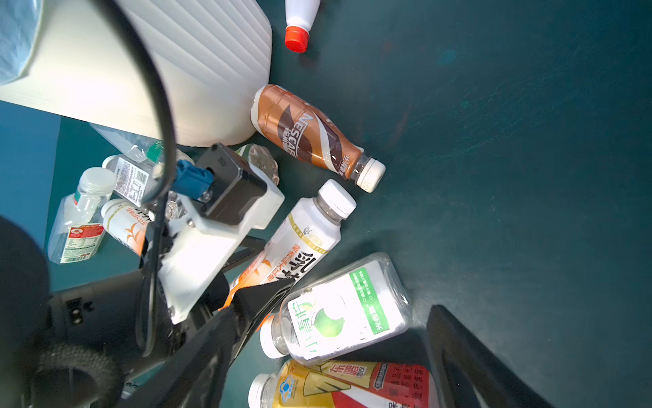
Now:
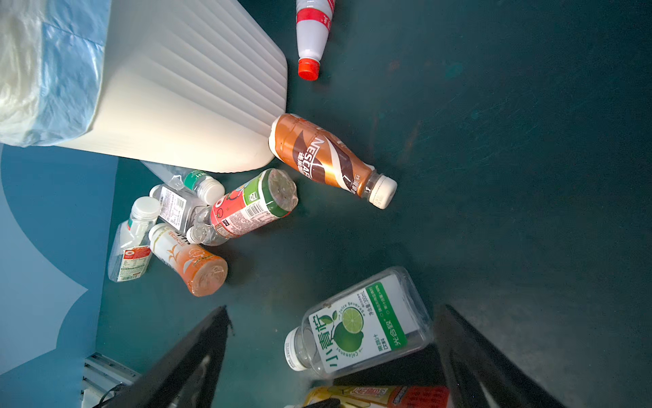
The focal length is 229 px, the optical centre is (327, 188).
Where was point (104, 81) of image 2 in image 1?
[46, 12]
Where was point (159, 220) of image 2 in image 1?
[114, 196]
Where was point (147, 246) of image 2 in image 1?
[99, 224]
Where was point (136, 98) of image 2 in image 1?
[90, 41]
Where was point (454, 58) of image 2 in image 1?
[448, 45]
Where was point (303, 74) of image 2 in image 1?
[290, 44]
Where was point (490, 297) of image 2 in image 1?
[467, 280]
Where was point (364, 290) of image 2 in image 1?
[347, 275]
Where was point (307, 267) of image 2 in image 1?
hidden
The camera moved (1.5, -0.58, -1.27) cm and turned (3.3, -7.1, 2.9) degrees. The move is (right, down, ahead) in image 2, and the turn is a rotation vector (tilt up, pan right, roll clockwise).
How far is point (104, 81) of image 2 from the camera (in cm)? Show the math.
Match in image 1: (46, 12)
Lens distortion: small, but non-square pixels can throw off triangulation
Estimated depth ≈ 16.9 cm
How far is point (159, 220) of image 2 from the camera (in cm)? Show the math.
Match in image 1: (114, 196)
Lens distortion: small
Corrected for the turn = (114, 196) rotated by (-3.3, 7.1, -2.9) degrees = (162, 217)
Parallax in x = 162 − 159 = 3 px, too small to triangulate
Estimated depth ≈ 44.6 cm
